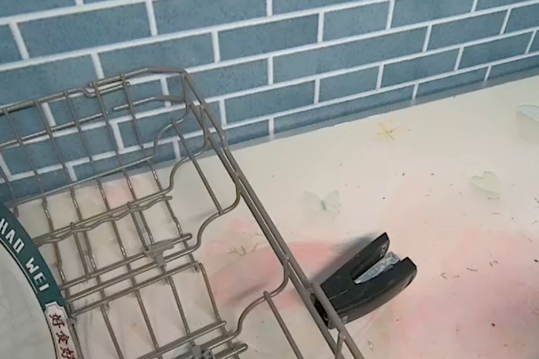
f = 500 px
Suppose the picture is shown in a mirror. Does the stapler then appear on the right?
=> no
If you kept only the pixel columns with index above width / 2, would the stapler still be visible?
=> yes
